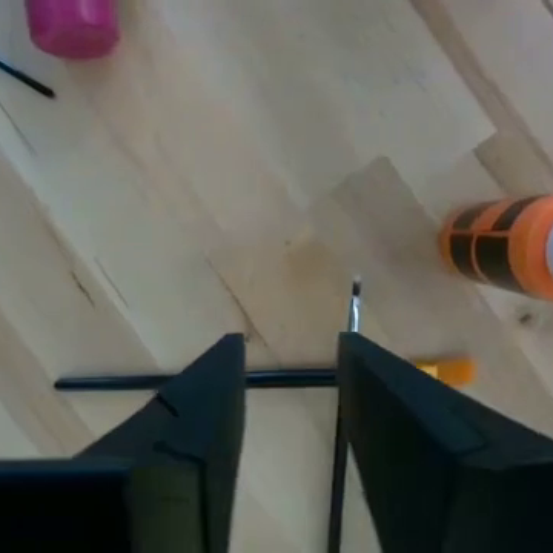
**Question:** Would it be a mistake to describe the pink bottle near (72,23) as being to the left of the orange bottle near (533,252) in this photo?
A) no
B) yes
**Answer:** A

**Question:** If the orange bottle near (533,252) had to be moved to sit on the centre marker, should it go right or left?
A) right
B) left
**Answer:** B

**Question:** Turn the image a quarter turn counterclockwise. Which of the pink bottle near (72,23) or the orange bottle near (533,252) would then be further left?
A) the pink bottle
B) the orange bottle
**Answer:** A

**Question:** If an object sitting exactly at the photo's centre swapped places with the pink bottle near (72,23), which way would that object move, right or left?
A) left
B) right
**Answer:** A

